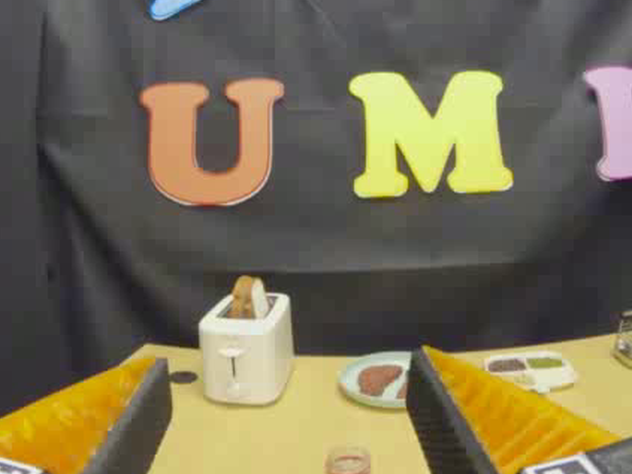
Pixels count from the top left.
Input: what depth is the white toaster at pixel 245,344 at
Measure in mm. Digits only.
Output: 724
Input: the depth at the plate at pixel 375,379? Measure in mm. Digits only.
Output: 809
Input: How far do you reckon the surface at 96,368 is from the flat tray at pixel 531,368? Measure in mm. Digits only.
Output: 950
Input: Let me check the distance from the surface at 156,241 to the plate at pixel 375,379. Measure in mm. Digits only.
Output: 567
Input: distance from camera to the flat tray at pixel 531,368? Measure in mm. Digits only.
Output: 812
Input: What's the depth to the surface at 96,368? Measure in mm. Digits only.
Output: 1064
